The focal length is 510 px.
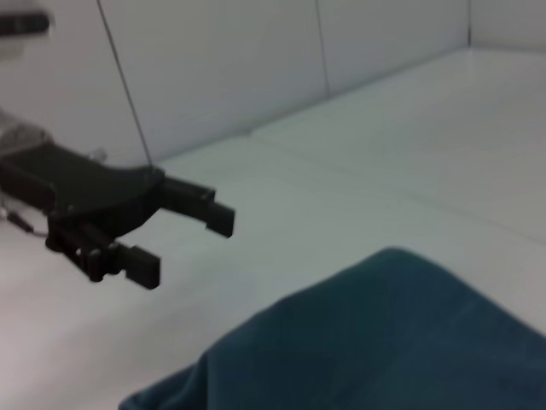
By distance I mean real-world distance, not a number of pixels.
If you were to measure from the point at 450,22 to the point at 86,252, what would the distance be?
3.368 feet

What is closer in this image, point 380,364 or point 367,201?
point 380,364

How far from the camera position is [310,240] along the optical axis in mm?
558

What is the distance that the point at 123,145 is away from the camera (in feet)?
2.79

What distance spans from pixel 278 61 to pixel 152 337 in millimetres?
632

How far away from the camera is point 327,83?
101.9 centimetres

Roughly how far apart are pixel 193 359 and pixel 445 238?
0.27 m

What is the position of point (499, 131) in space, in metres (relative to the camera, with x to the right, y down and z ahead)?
(0.309, -0.104, 0.728)

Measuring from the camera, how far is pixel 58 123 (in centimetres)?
78.9

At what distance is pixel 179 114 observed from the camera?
0.88m

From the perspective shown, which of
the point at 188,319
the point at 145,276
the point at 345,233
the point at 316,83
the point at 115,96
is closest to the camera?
the point at 145,276

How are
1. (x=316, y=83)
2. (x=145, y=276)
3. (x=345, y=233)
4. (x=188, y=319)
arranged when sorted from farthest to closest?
(x=316, y=83) → (x=345, y=233) → (x=188, y=319) → (x=145, y=276)

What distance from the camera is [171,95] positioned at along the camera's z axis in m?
0.86

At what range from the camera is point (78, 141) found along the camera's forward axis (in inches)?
31.97

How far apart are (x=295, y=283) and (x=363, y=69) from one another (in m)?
0.68

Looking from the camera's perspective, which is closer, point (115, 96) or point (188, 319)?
point (188, 319)

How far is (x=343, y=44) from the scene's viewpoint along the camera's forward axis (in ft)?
3.32

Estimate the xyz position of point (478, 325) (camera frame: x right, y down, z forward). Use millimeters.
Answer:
(149, 89, 389)

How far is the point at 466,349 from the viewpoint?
0.37m

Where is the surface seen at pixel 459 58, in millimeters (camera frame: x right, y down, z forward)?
(387, -316, 1112)

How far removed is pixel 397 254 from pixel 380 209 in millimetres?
110

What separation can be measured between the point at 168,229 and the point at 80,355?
0.719 feet

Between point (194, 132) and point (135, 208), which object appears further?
point (194, 132)
